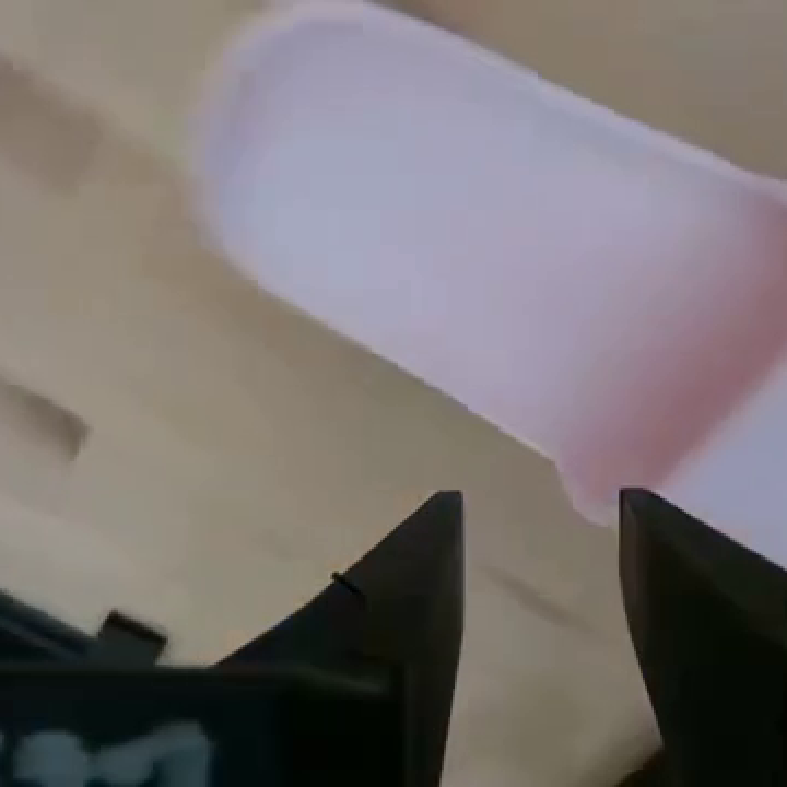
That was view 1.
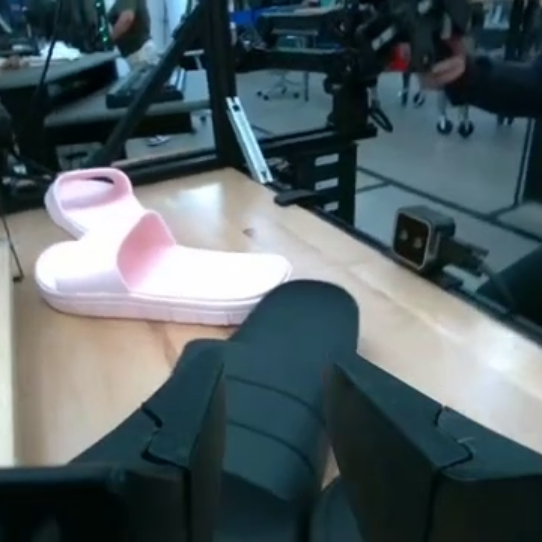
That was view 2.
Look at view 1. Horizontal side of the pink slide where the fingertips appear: left
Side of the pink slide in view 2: left.
